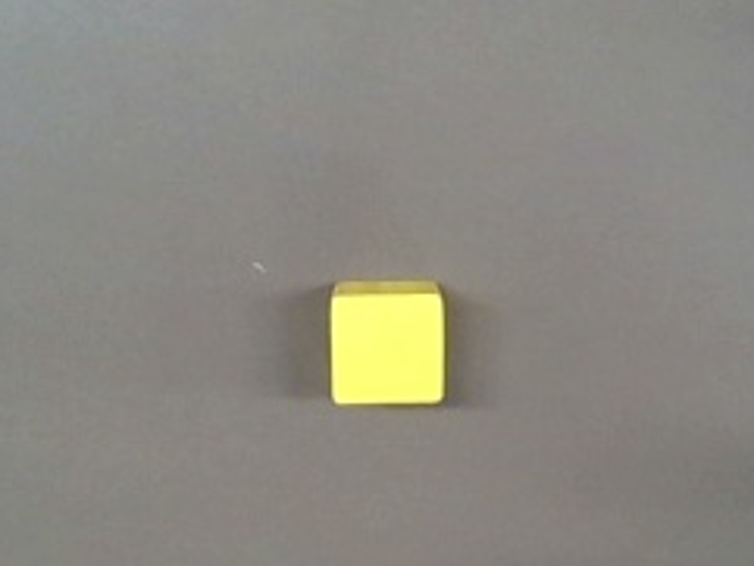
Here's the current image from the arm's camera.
To pick up the yellow cube at column 383, row 320, how wide is it across? (Unit: millimetres) Just the number. -> 48
